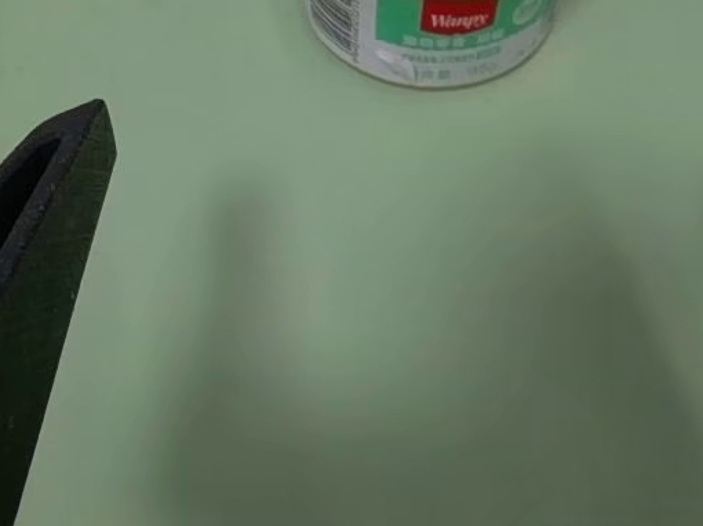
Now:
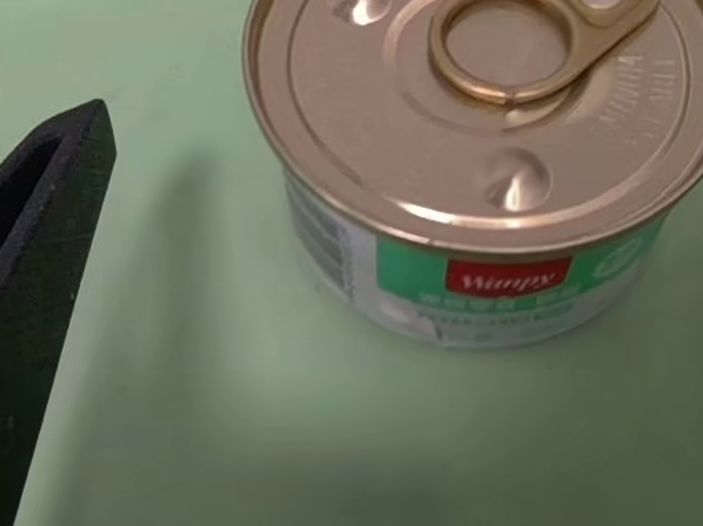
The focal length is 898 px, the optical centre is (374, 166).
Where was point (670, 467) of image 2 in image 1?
[566, 151]
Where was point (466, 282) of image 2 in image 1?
[434, 21]
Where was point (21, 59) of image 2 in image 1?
out of view
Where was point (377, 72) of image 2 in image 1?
out of view
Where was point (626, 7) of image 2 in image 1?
out of view
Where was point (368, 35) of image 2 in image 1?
out of view
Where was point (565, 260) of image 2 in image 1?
out of view
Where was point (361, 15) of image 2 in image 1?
out of view
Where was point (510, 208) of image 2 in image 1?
out of view
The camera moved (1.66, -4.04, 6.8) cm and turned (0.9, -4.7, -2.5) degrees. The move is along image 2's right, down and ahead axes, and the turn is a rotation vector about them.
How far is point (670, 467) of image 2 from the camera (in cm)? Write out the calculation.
In image 1: (566, 151)
Lens distortion: small
Without the rotation = (566, 151) rotated by (-0.9, 4.7, 2.5) degrees = (645, 175)
Disparity in y = 175 - 467 = -292 px
Pixels from centre = 175 - 166 = 9 px
Depth = (focal length * move down - pixels from centre * move ahead) / disparity = (898 * (-4.04) - 9 * 6.8) / (-292) = (-3627.92 - 61.2) / (-292) = -3689.12 / (-292) = 12.6 cm
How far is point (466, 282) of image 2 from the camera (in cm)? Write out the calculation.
In image 1: (434, 21)
Lens distortion: small
Without the rotation = (434, 21) rotated by (-0.9, 4.7, 2.5) degrees = (514, 39)
Disparity in y = 39 - 282 = -243 px
Pixels from centre = 39 - 166 = -127 px
Depth = (focal length * move down - pixels from centre * move ahead) / disparity = (898 * (-4.04) - (-127) * 6.8) / (-243) = (-3627.92 - (-863.6)) / (-243) = -2764.32 / (-243) = 11.4 cm
